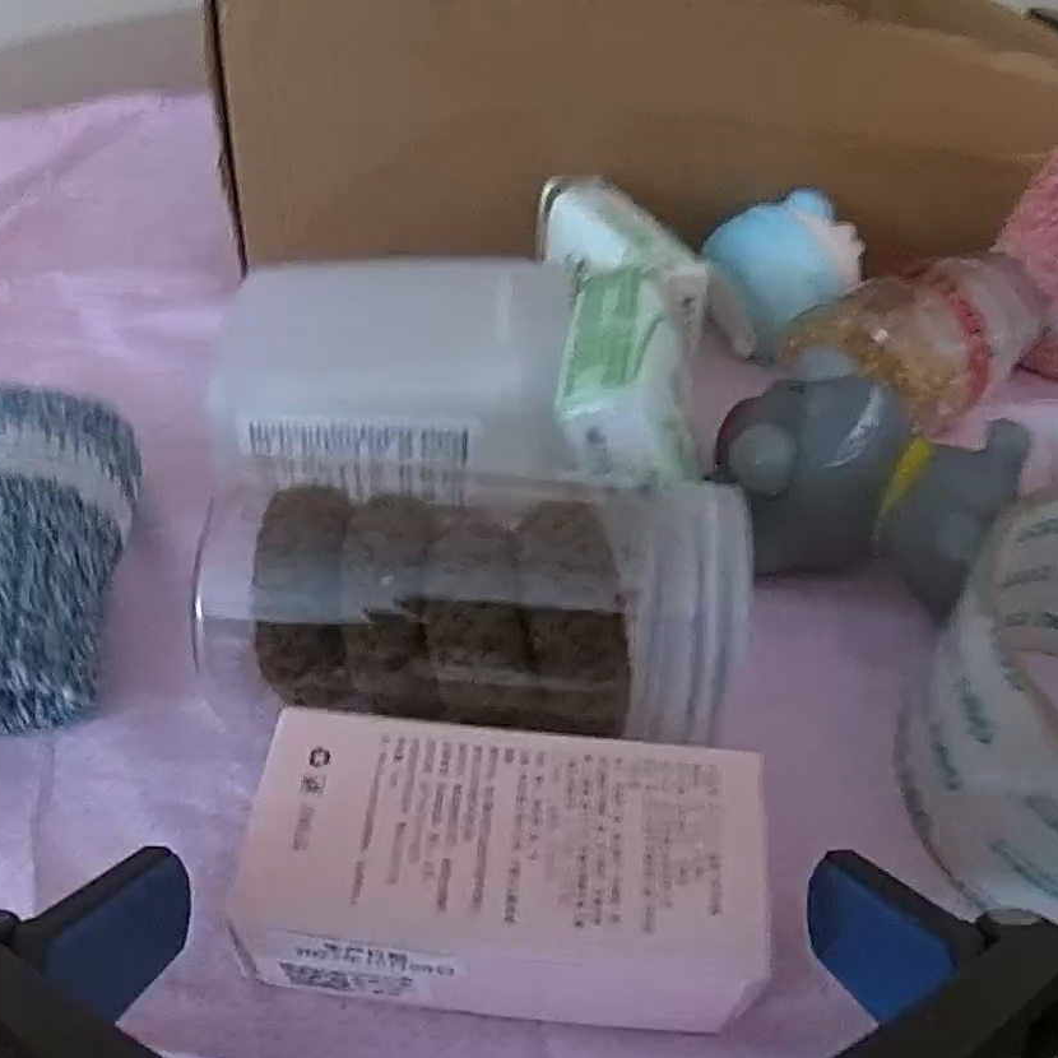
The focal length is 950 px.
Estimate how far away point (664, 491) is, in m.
0.156
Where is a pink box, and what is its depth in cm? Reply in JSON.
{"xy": [430, 866], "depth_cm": 13.2}
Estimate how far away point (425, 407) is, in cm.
19.5
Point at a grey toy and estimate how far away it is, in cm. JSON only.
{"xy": [818, 451], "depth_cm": 18.7}
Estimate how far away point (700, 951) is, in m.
0.124
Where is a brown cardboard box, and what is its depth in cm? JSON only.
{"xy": [416, 65], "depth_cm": 22.5}
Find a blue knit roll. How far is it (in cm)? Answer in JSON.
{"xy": [12, 491], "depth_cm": 17.0}
